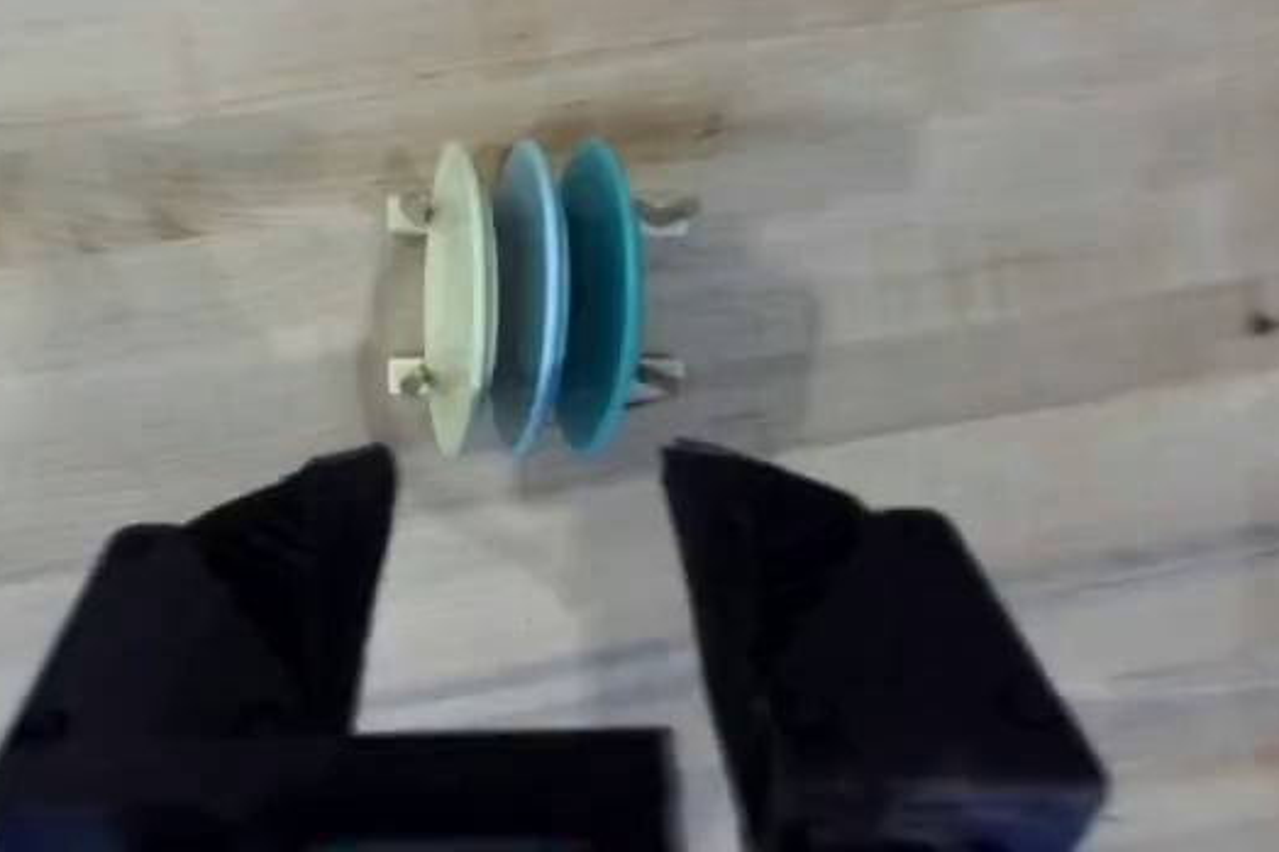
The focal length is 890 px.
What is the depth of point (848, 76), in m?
0.387
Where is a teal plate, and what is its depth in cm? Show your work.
Pixel: (596, 194)
Endpoints: (597, 453), (604, 145)
Apparent size = √((604 − 597)² + (453 − 145)²) = 308 px
Physical size ≈ 10.3 cm
Distance from the camera = focal length × physical size ÷ apparent size = 890 × 10.3 ÷ 308 = 29.8 cm
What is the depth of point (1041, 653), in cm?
42.9
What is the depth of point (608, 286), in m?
0.290
